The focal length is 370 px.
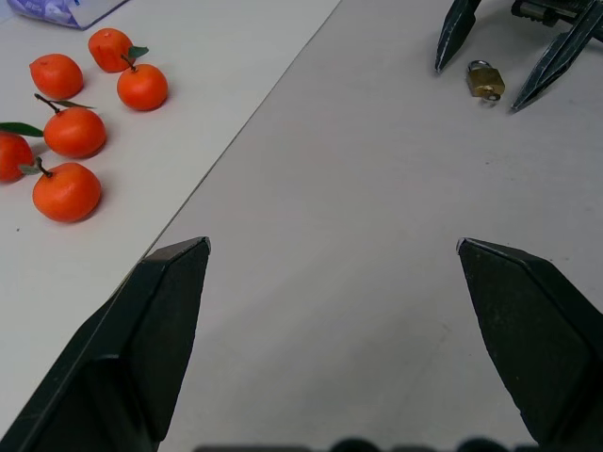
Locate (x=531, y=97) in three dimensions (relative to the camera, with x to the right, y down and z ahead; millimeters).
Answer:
(165, -93, 262)

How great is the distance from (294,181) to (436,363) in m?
0.143

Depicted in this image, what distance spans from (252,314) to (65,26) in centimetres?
45.4

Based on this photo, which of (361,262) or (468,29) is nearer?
(361,262)

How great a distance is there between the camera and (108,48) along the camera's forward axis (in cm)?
34.5

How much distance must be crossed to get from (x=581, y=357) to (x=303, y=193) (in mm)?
196

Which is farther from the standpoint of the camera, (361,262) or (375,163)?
(375,163)

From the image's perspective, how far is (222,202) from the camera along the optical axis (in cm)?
25.0

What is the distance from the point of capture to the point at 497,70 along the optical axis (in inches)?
11.09

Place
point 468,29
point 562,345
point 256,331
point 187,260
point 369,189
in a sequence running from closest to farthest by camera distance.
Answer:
point 562,345 → point 187,260 → point 256,331 → point 369,189 → point 468,29

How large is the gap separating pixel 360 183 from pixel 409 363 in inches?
4.64

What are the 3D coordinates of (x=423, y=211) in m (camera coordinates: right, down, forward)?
(0.074, -0.010, 0.226)

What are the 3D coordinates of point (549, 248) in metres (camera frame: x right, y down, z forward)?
(0.136, 0.011, 0.202)

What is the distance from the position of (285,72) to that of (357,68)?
6.4cm

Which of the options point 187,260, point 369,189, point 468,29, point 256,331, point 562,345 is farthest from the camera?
point 468,29

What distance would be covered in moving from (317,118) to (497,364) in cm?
23.8

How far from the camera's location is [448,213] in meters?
0.223

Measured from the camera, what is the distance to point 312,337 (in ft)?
0.618

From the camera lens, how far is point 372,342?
0.182 metres

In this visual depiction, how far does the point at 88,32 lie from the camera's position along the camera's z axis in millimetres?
424

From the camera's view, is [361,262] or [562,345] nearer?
[562,345]

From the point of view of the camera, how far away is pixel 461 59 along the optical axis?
0.311 m

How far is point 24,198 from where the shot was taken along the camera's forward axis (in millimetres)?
270
